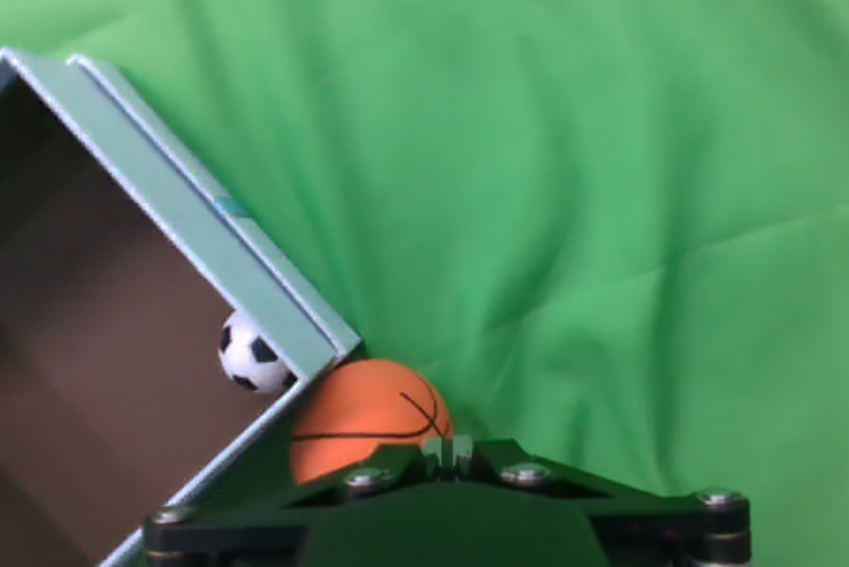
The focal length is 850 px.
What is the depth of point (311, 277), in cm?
34.4
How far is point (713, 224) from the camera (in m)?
0.330
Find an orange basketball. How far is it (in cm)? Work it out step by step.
Position in the image: (374, 406)
Opposite edges: (292, 434), (434, 388)
Span in the image = sqrt((434 - 292)^2 + (434 - 388)^2) = 149 px
Actual span ≈ 5.3 cm
Distance from the camera = focal length * actual span / span in the image = 850 * 5.3 / 149 = 30.2 cm
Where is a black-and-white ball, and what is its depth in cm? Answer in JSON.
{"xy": [252, 365], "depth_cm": 31.0}
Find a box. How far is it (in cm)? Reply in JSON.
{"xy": [59, 253], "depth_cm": 35.1}
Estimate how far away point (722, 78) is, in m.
0.328
